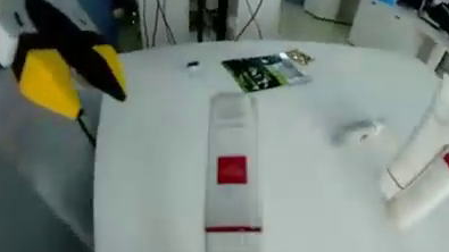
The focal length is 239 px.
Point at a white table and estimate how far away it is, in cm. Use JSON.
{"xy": [307, 230], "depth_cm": 25.5}
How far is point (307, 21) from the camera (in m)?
2.979
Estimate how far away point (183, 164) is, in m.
0.297
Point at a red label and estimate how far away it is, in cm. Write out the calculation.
Location: (232, 175)
Opposite edges: (217, 170), (245, 170)
Span in pixels = 245 - 217 = 28 px
Real span ≈ 1.4 cm
Distance = focal length * real span / span in pixels = 239 * 1.4 / 28 = 11.9 cm
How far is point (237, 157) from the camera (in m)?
0.121
